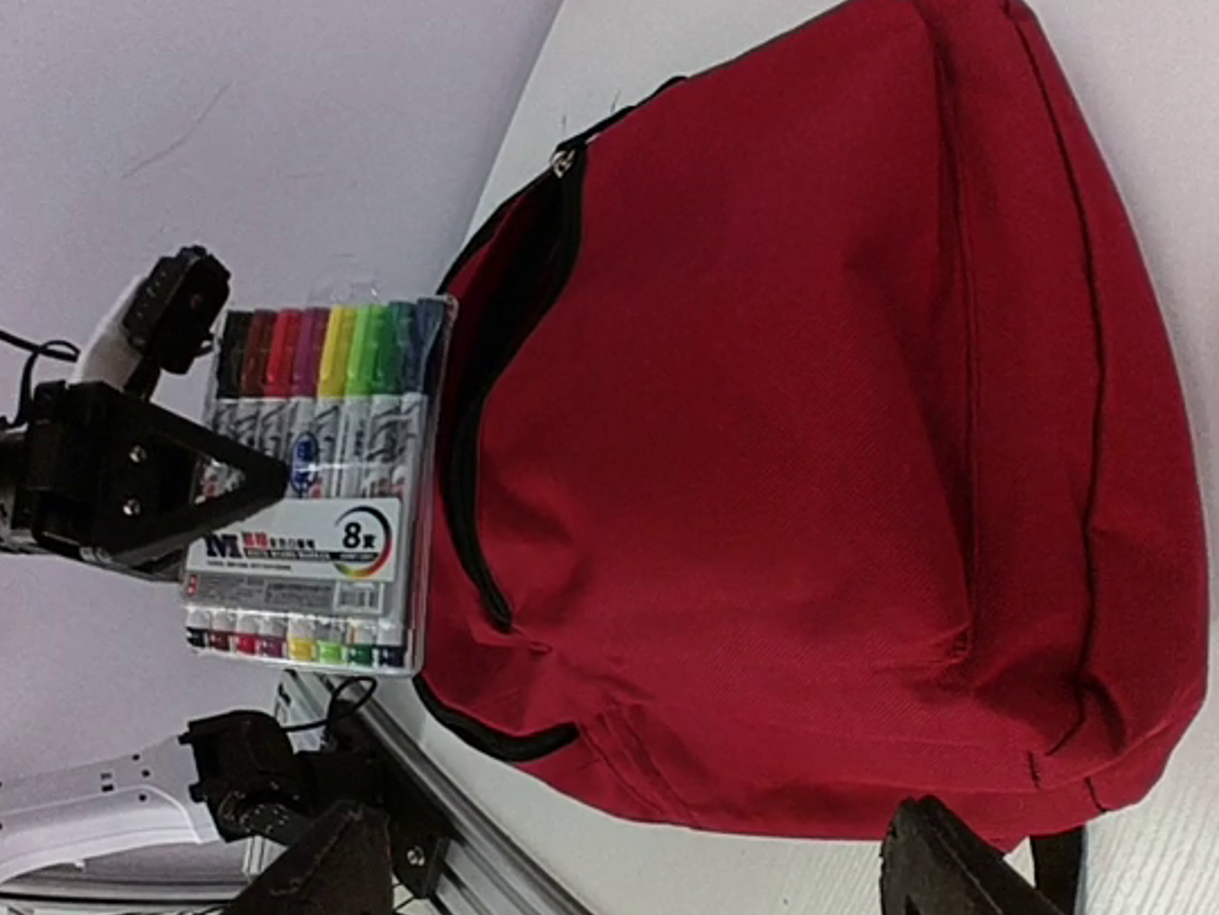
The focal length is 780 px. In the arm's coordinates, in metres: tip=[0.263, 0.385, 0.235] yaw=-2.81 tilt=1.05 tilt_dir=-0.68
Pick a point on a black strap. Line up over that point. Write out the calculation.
Black strap: at (1057, 855)
Where the gripper would land: (979, 766)
Error right in the picture ~ -0.003 m
Error up in the picture ~ -0.046 m
Picture right, in the arm's axes = (cos(yaw), sin(yaw)) = (cos(-2.81), sin(-2.81)) = (-0.946, -0.326)
Picture up, in the arm's axes = (-sin(yaw), cos(yaw)) = (0.326, -0.946)
Move = error right * picture right + error up * picture up = -0.003 * (-0.946, -0.326) + (-0.046) * (0.326, -0.946) = (-0.012, 0.044) m
Target = tip + move = (0.263, 0.385) + (-0.012, 0.044) = (0.251, 0.429) m
Length of the move = sqrt((-0.012)**2 + 0.044**2) = 0.046 m
Lined up already (within 0.02 m)? 0.046 >= 0.02, so no
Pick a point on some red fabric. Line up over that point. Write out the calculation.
Red fabric: at (843, 537)
Where the gripper would land: (979, 766)
Error right in the picture ~ -0.011 m
Error up in the picture ~ 0.058 m
Picture right, in the arm's axes = (cos(yaw), sin(yaw)) = (cos(-2.81), sin(-2.81)) = (-0.946, -0.326)
Picture up, in the arm's axes = (-sin(yaw), cos(yaw)) = (0.326, -0.946)
Move = error right * picture right + error up * picture up = -0.011 * (-0.946, -0.326) + 0.058 * (0.326, -0.946) = (0.029, -0.051) m
Target = tip + move = (0.263, 0.385) + (0.029, -0.051) = (0.292, 0.334) m
Length of the move = sqrt(0.029**2 + (-0.051)**2) = 0.059 m
Lined up already (within 0.02 m)? 0.059 >= 0.02, so no
